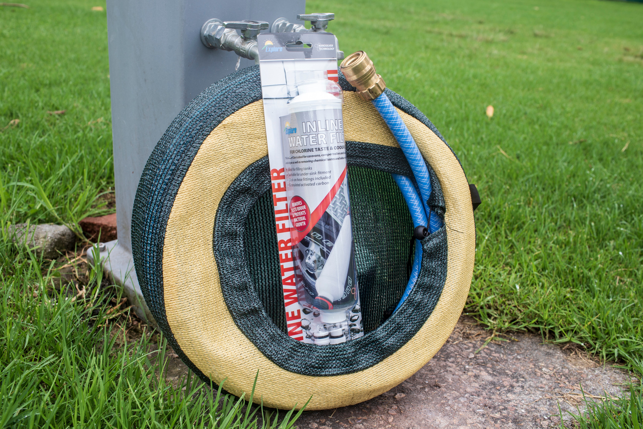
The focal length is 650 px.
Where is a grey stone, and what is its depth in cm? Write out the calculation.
Pixel: (44, 238)
Endpoints: (8, 232), (74, 243)
Span in pixels = sqrt((74 - 8)^2 + (243 - 232)^2) = 67 px
Real span ≈ 10.1 cm
Depth = focal length * real span / span in pixels = 650 * 10.1 / 67 = 98.0 cm
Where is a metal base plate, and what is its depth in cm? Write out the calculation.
Pixel: (124, 276)
Endpoints: (105, 243), (155, 327)
Span in pixels = sqrt((155 - 105)^2 + (327 - 243)^2) = 98 px
Real span ≈ 13.7 cm
Depth = focal length * real span / span in pixels = 650 * 13.7 / 98 = 90.9 cm
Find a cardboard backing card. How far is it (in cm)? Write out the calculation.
Pixel: (275, 110)
Endpoints: (291, 33), (308, 341)
Span in pixels = sqrt((308 - 291)^2 + (341 - 33)^2) = 308 px
Real span ≈ 32.8 cm
Depth = focal length * real span / span in pixels = 650 * 32.8 / 308 = 69.2 cm
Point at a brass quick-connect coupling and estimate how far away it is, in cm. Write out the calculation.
Pixel: (362, 75)
Endpoints: (348, 55), (377, 96)
Span in pixels = sqrt((377 - 348)^2 + (96 - 55)^2) = 50 px
Real span ≈ 5.3 cm
Depth = focal length * real span / span in pixels = 650 * 5.3 / 50 = 68.9 cm
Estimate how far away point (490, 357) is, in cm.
87.4
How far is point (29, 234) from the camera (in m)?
0.970
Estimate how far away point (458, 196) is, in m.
0.765
